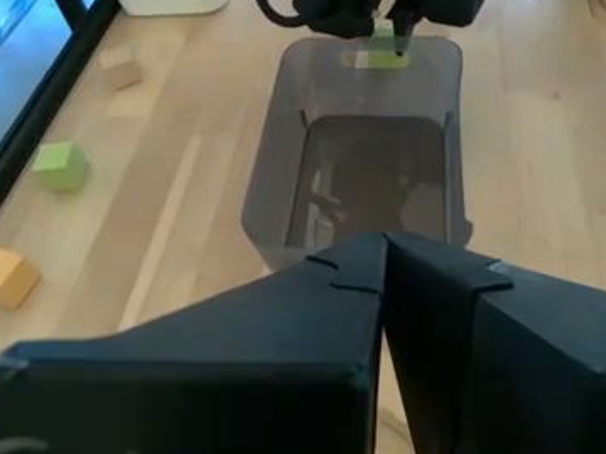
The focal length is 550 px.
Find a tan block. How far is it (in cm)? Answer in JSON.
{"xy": [122, 73], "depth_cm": 54.7}
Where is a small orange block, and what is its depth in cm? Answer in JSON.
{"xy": [7, 275], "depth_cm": 39.1}
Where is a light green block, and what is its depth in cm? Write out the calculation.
Pixel: (59, 166)
Edge pixels: (59, 142), (59, 191)
Size in the image = 191 - 142 = 49 px
Actual size ≈ 4.2 cm
Depth = focal length · actual size / size in the image = 550 · 4.2 / 49 = 47.1 cm
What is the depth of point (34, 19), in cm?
230.8
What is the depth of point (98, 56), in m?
0.593
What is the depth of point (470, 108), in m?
0.491
